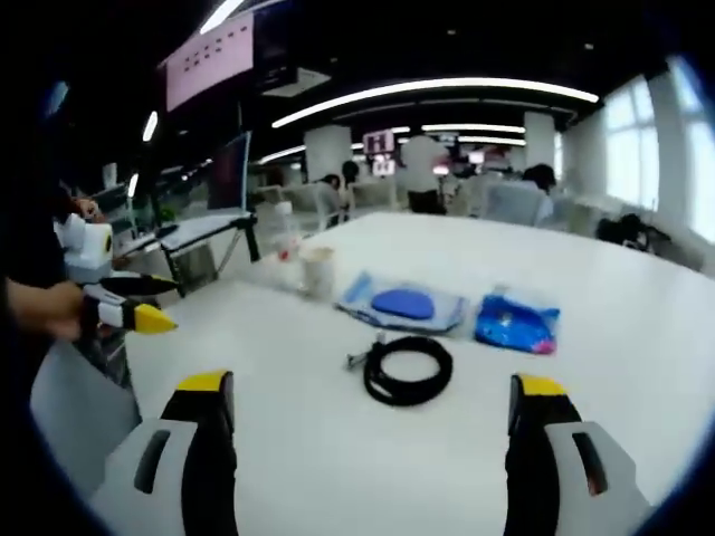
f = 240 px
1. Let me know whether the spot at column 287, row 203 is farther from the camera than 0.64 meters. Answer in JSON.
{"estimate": false}
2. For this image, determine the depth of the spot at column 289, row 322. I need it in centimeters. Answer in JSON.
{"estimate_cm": 37.3}
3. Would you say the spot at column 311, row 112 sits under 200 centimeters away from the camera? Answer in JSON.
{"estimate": false}
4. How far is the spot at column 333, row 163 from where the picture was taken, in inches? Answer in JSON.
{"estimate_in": 207.1}
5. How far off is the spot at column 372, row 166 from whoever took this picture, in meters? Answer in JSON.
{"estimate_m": 3.473}
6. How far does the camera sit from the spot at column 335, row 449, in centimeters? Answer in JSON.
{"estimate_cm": 17.4}
